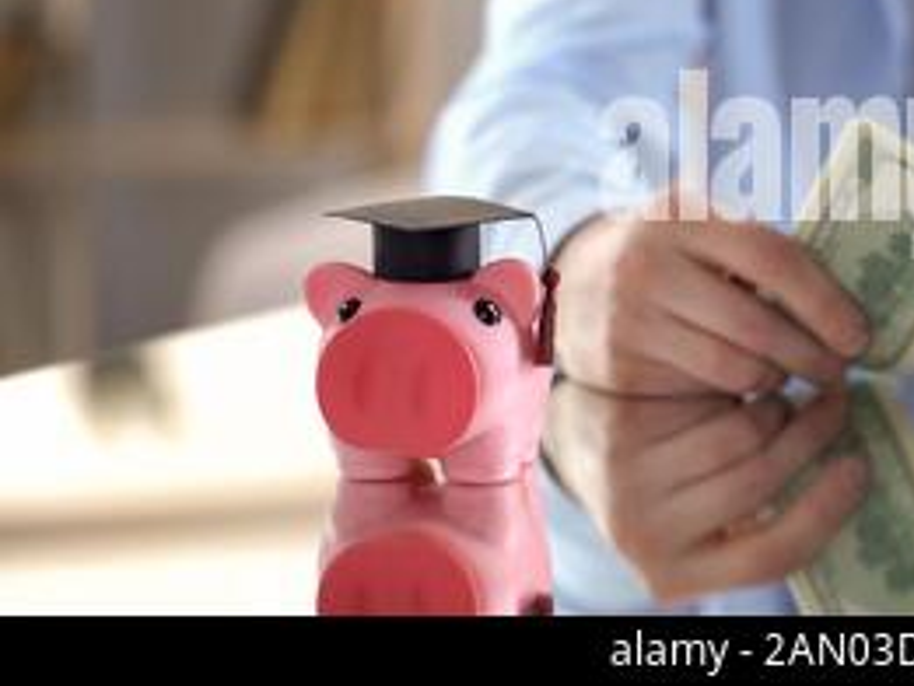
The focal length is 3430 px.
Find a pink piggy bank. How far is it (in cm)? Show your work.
Position in the image: (432, 351)
Opposite edges: (404, 204), (460, 481)
Span in the image = sqrt((460 - 404)^2 + (481 - 204)^2) = 283 px
Real span ≈ 9.8 cm
Depth = focal length * real span / span in the image = 3430 * 9.8 / 283 = 118.8 cm
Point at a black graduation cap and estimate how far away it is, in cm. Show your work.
Position in the image: (446, 246)
Opposite edges: (337, 211), (555, 292)
Span in the image = sqrt((555 - 337)^2 + (292 - 211)^2) = 233 px
Real span ≈ 8.1 cm
Depth = focal length * real span / span in the image = 3430 * 8.1 / 233 = 119.2 cm
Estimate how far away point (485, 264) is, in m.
1.21
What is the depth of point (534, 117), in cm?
142.0
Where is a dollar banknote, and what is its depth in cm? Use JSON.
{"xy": [901, 239], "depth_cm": 129.9}
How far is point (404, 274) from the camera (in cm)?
119.6
